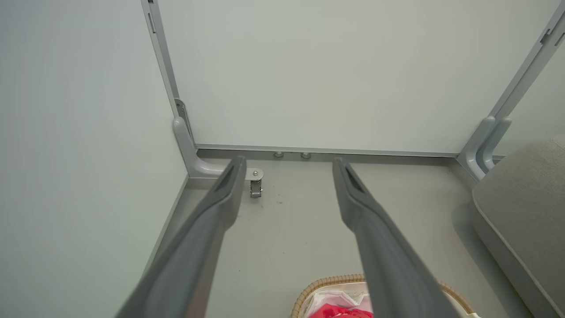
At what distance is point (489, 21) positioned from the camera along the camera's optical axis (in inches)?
18.91

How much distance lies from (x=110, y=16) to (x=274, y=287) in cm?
56.0

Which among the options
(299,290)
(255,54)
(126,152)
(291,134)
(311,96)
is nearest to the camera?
(126,152)

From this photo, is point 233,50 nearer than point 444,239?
Yes

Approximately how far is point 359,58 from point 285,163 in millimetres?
402

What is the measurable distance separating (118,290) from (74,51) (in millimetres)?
347

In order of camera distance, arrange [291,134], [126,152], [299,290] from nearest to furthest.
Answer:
[126,152], [299,290], [291,134]

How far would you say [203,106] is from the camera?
0.603 metres

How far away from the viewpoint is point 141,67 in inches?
14.29

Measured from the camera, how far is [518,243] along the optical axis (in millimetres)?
419

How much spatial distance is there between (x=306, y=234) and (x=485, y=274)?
0.450m

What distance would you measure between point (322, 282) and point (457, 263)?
0.423 m

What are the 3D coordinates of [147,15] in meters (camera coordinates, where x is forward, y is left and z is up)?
(0.367, 0.239, 0.240)

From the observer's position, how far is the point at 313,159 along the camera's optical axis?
31.20 inches

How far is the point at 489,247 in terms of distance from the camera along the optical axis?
50.3 centimetres

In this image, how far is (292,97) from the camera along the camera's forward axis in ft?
1.948

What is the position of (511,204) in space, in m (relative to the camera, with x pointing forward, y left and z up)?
(0.438, -0.492, -0.114)

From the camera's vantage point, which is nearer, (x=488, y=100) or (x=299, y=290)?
(x=299, y=290)

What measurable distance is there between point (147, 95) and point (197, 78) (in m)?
0.190

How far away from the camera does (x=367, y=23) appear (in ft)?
1.582

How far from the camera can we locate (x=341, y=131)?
674 mm

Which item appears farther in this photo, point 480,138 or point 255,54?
point 480,138

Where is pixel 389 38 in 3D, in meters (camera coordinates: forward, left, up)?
(0.503, -0.254, 0.269)
